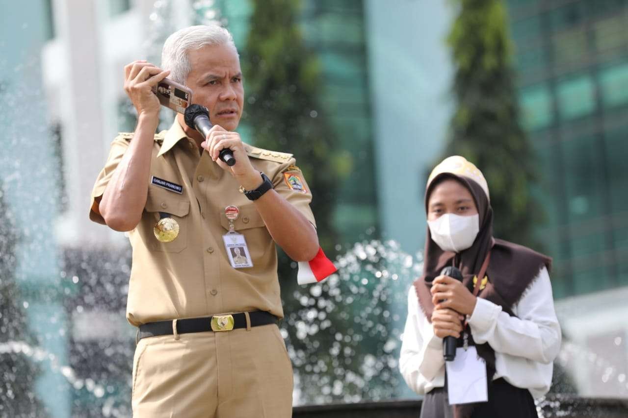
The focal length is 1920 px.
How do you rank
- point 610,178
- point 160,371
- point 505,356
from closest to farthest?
point 160,371
point 505,356
point 610,178

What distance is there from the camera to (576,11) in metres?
39.2

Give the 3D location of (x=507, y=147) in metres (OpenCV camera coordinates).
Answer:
(3.30, -1.06, 32.87)

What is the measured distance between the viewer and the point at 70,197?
73.3ft

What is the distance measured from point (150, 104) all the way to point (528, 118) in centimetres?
3350

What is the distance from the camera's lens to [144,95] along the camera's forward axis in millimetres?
4945

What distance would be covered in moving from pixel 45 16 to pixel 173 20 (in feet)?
17.4

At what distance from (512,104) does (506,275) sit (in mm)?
27447

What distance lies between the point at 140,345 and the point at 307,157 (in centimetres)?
2548

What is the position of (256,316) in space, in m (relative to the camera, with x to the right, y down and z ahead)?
(-0.15, 0.27, 4.88)

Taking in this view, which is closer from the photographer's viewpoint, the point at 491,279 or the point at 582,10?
the point at 491,279

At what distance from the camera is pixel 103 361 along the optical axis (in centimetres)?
1711

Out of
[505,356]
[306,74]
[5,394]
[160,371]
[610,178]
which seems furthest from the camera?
[610,178]

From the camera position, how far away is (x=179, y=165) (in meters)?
5.16

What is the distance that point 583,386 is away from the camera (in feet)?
78.8

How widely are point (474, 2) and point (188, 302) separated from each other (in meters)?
29.5

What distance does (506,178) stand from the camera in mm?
32500

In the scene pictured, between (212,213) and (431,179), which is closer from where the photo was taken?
(212,213)

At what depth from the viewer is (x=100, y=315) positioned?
1756 cm

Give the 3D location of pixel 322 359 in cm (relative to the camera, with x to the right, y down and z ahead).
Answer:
(11, 199, 2530)

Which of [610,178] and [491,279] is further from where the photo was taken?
[610,178]

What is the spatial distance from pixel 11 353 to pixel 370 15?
24512 millimetres

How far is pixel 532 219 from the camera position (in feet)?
107
